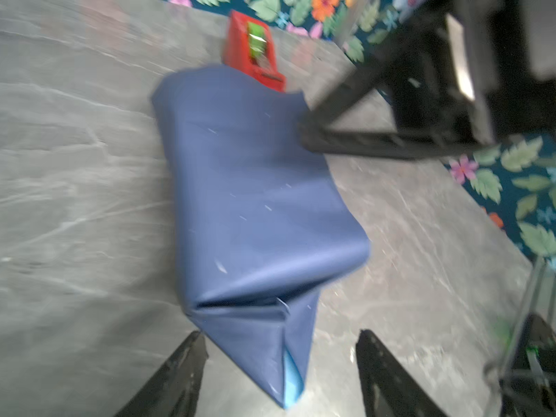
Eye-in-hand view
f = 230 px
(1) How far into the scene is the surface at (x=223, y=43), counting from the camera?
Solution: Roughly 42.7 cm
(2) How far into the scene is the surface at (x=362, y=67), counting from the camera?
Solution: Roughly 10.6 cm
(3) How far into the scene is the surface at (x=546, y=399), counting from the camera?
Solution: Roughly 25.3 cm
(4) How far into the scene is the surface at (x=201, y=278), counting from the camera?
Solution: Roughly 12.4 cm
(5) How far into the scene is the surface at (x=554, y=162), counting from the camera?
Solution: Roughly 44.7 cm
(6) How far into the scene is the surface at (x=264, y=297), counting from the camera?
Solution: Roughly 15.0 cm
